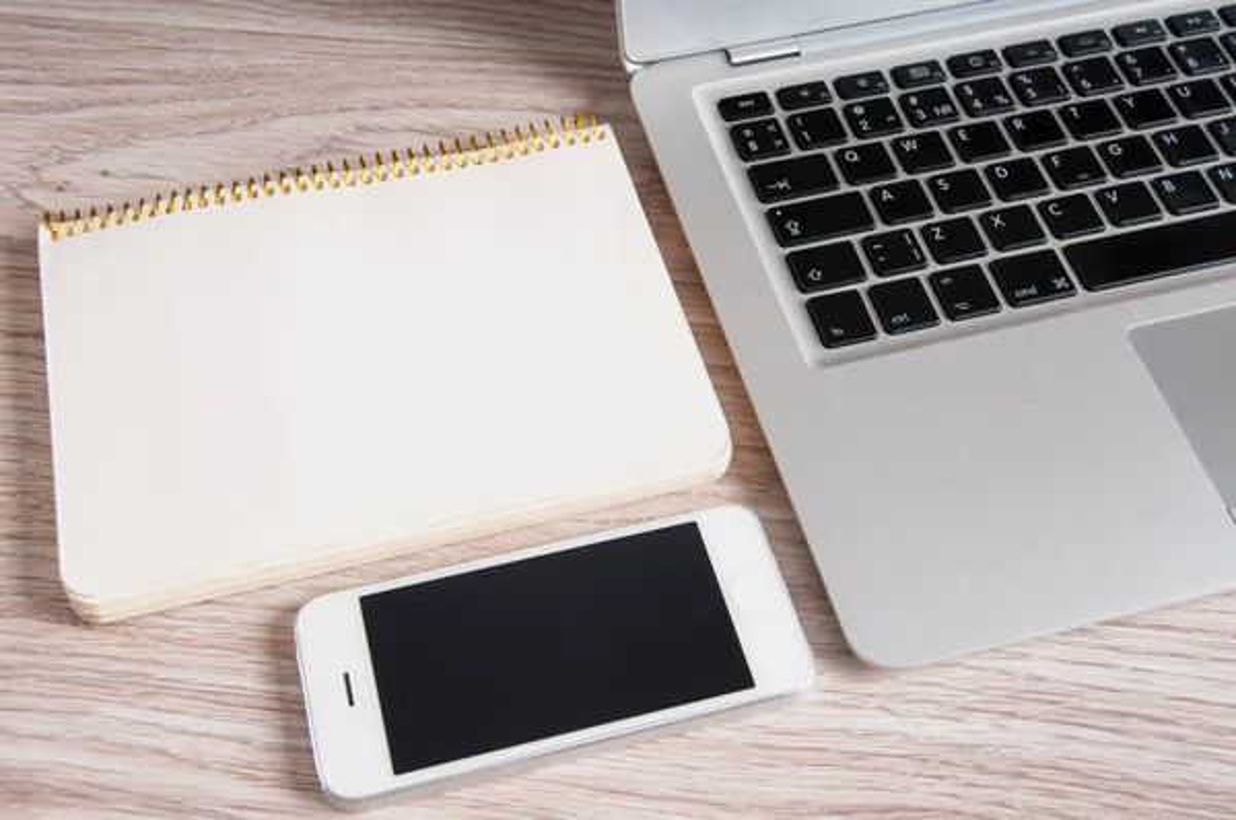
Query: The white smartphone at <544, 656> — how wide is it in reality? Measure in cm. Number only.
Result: 5.3
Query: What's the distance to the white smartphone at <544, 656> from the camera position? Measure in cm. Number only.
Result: 48.2
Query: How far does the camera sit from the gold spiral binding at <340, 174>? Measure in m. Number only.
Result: 0.566
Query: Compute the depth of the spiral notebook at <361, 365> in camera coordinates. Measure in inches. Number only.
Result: 20.6
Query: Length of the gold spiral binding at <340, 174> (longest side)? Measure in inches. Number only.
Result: 6.7
